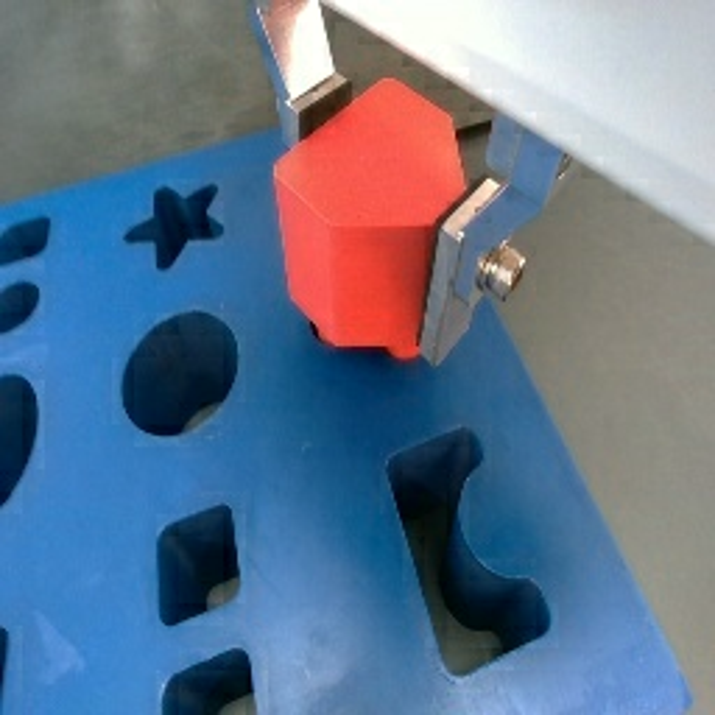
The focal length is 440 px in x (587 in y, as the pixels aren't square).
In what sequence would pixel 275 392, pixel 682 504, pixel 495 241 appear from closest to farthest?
pixel 495 241, pixel 275 392, pixel 682 504

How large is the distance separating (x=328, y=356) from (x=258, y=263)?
0.05 m

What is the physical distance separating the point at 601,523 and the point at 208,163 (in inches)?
7.96

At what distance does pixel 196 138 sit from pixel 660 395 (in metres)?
0.28

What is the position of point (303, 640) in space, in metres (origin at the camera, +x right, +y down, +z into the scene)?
(-0.012, 0.057, 0.118)

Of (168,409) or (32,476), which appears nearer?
(32,476)

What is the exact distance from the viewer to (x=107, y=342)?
16.7 cm

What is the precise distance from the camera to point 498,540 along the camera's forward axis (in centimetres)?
12.8

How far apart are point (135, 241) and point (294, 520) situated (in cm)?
13.1

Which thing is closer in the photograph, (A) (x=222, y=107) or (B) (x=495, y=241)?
(B) (x=495, y=241)

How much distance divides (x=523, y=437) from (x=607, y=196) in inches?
7.49

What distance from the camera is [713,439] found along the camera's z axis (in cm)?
19.3

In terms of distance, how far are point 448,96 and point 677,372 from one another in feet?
0.63

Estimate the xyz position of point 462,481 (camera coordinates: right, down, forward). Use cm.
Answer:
(4.1, 3.3, 15.8)

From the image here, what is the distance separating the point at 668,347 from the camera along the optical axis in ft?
0.71

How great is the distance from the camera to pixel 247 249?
187 mm

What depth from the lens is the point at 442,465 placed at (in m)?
0.15

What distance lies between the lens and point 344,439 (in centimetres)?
14.4

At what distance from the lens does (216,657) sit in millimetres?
117

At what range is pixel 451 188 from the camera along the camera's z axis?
121 mm

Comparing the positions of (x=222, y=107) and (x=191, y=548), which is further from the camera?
(x=222, y=107)

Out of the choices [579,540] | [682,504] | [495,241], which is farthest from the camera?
[682,504]

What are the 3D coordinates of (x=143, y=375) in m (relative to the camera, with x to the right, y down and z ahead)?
(-0.080, 0.004, 0.169)
